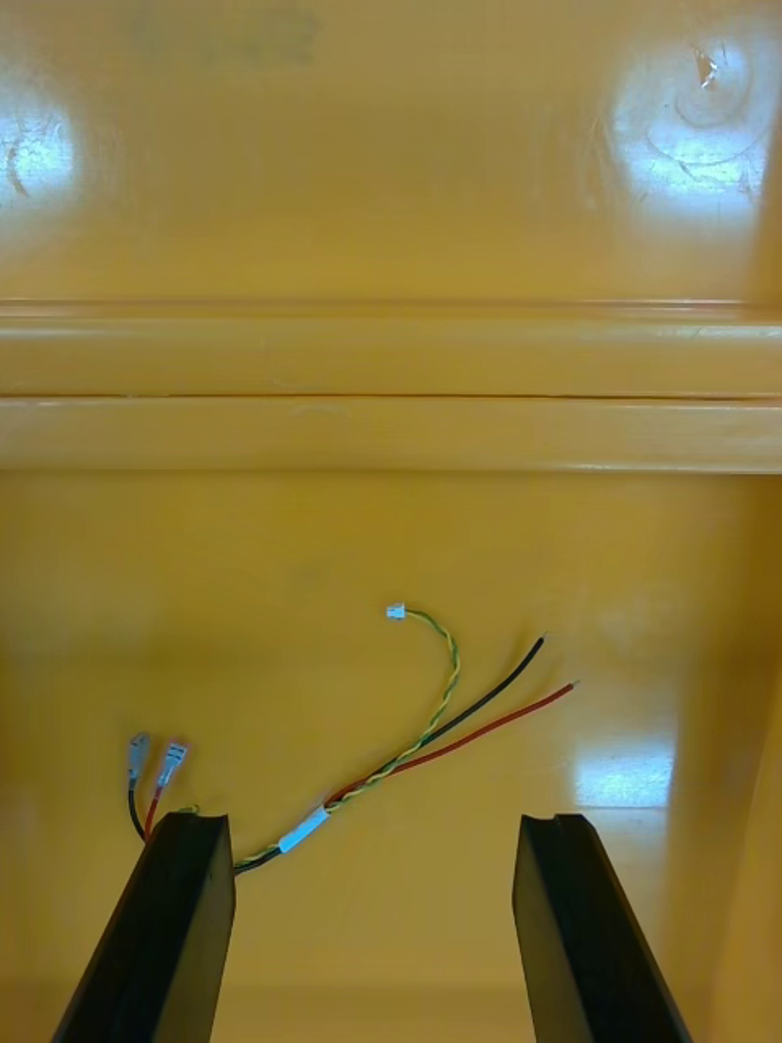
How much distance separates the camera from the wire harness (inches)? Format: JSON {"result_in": 9.0}
